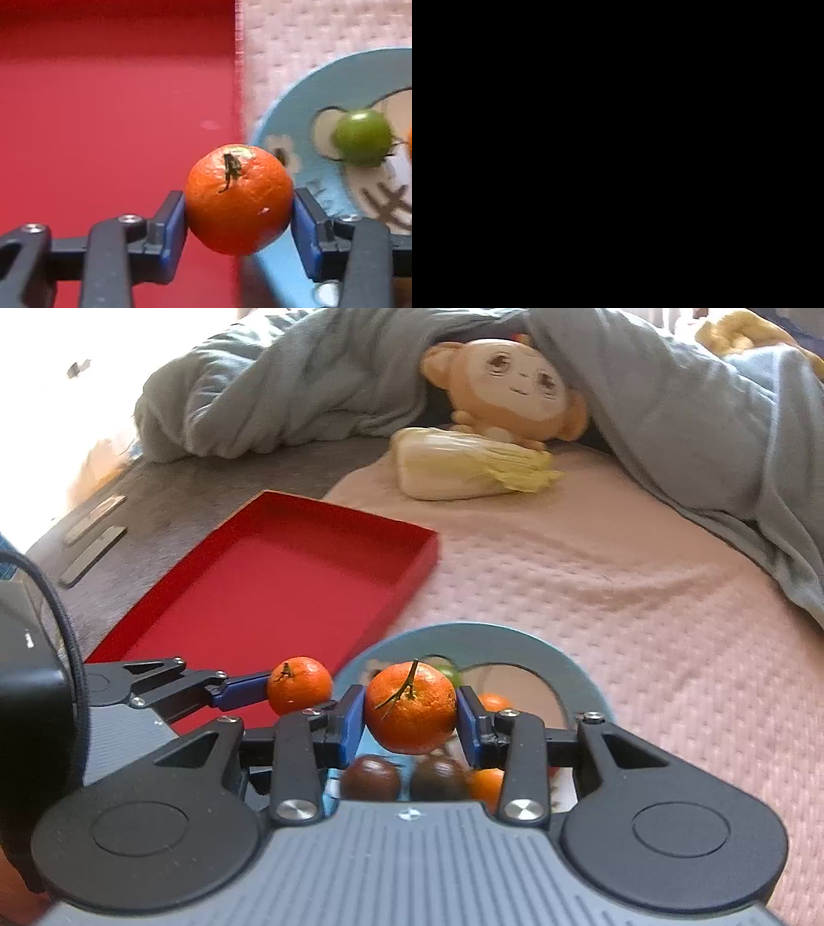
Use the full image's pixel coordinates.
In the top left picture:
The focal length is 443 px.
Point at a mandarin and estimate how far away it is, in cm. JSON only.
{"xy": [239, 200], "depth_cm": 13.5}
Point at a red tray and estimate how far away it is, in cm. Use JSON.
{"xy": [52, 108], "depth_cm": 26.6}
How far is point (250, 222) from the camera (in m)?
0.135
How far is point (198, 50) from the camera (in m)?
0.301
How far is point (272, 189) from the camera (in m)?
0.139
